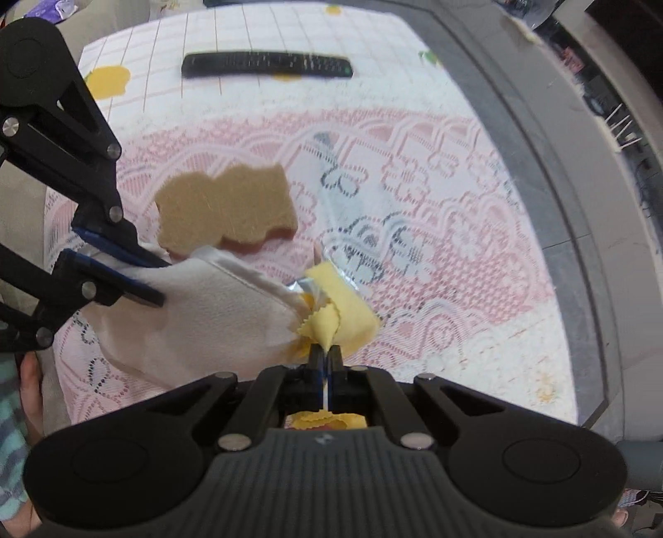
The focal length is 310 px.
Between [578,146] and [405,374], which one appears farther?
[578,146]

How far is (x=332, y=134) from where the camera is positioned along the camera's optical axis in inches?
12.09

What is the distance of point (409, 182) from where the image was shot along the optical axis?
31.1 centimetres

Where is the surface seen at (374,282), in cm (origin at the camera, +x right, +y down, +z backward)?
(4.0, 0.2, -27.5)

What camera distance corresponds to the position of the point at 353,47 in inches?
14.29

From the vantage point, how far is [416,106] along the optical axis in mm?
353

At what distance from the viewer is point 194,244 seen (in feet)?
0.703

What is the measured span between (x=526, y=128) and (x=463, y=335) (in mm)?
1344

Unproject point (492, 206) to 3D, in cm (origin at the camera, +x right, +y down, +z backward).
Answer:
(20.3, -9.1, -33.9)

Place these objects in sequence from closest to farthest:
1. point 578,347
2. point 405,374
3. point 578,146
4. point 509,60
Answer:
point 405,374 → point 578,347 → point 578,146 → point 509,60

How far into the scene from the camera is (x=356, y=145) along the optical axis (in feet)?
1.018

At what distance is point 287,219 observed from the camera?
0.239 meters

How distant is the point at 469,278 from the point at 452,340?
0.069 metres

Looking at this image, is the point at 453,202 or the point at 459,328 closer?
the point at 459,328

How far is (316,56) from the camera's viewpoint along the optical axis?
0.328 m

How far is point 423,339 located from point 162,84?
41.0cm

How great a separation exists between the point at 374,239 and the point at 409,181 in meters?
0.085
